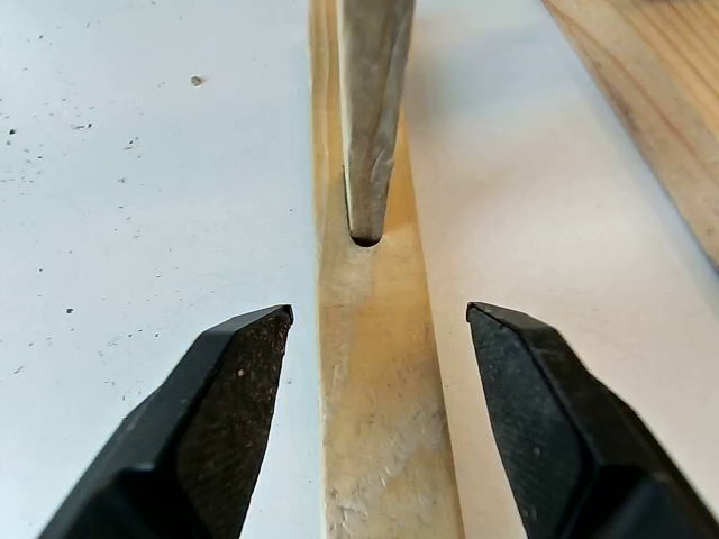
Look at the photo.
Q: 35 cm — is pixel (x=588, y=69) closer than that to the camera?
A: Yep
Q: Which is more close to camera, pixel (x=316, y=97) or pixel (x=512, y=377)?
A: Pixel (x=512, y=377)
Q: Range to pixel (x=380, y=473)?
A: 9.0 cm
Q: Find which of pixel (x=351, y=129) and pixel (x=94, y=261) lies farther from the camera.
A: Pixel (x=94, y=261)
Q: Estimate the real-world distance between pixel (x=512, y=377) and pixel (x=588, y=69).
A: 20.3 cm
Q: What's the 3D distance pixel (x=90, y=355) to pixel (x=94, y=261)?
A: 4.0 cm
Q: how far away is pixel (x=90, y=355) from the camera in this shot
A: 12.9 cm
